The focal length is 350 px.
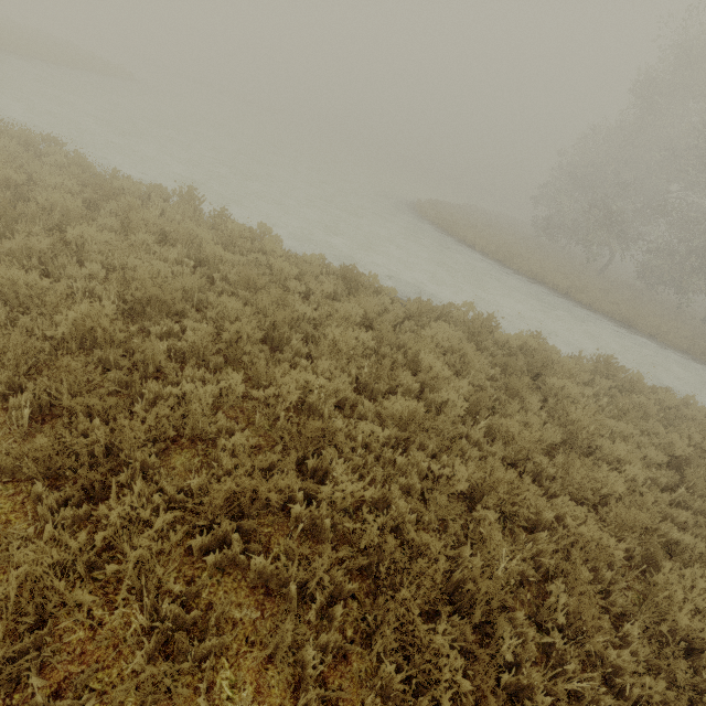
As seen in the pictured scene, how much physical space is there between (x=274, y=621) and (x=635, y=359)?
16.2 m

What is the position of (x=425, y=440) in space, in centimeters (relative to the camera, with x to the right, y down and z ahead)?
(102, 124, 499)

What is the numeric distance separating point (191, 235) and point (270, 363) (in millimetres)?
4067

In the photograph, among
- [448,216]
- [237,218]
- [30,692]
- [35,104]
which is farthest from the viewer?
[448,216]

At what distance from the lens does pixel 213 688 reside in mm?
2467

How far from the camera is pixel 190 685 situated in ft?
8.01

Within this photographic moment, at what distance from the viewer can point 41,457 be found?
3002 mm

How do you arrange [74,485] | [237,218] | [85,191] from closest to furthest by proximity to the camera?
[74,485] < [85,191] < [237,218]

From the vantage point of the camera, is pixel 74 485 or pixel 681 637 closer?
pixel 74 485

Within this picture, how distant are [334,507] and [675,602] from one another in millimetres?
3717

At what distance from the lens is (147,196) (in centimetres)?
903

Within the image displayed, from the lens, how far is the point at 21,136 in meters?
8.77

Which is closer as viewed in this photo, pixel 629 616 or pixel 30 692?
pixel 30 692

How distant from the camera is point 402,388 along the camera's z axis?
5.78 metres

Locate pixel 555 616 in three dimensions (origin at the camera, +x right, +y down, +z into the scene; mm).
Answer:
(1956, 2542, 3410)

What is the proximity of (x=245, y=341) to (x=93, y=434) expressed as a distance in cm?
217

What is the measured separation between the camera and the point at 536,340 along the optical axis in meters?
9.49

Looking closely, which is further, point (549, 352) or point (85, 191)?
point (549, 352)

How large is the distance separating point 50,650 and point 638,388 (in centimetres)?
1171

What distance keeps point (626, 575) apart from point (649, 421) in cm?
504

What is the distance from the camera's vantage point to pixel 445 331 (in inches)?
299

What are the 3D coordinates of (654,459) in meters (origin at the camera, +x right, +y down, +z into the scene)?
(5.67, 2.00, 6.64)
